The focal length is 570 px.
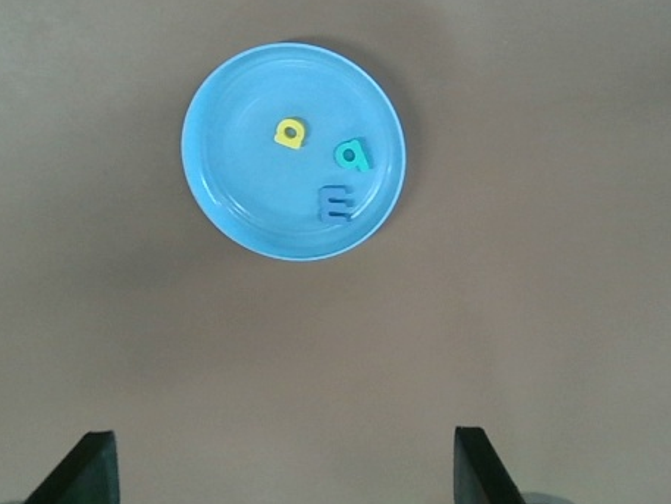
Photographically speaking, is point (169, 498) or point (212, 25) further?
point (169, 498)

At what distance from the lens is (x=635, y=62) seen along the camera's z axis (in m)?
0.456

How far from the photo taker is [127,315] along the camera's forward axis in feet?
2.022

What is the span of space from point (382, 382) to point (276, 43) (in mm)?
369

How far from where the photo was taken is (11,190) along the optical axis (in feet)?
1.841

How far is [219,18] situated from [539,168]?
307 mm

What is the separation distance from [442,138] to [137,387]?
443 mm

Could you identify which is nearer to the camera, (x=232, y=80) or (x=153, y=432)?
(x=232, y=80)

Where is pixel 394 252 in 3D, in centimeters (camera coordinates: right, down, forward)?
(5.6, -0.1, 55.3)

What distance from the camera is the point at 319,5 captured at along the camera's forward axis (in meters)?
0.458

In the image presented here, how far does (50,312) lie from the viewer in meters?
0.624

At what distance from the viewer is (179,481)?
0.724 meters

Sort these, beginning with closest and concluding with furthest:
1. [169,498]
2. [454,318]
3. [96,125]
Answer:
[96,125] < [454,318] < [169,498]

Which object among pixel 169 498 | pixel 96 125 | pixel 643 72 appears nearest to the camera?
pixel 643 72

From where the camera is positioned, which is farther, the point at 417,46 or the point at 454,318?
the point at 454,318

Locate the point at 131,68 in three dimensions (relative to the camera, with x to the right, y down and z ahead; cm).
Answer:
(-18.2, -16.4, 49.5)

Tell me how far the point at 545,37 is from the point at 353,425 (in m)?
0.447

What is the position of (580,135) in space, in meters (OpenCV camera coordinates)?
(0.211, -0.100, 0.487)

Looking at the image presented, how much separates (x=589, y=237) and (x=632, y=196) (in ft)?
0.168

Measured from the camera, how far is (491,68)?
469mm

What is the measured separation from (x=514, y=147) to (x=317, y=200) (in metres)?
0.182

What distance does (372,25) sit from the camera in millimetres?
461

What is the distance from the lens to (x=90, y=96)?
0.510 meters
